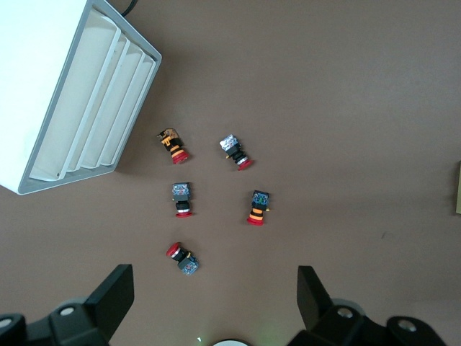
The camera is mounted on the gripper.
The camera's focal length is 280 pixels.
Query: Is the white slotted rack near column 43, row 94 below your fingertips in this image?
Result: No.
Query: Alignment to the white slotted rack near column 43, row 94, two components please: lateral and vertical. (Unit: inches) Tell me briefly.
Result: Approximately 9.2 inches to the left and 5.9 inches up.
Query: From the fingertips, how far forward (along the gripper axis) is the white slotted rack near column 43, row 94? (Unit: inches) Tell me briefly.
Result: 8.0 inches in the pointing direction.
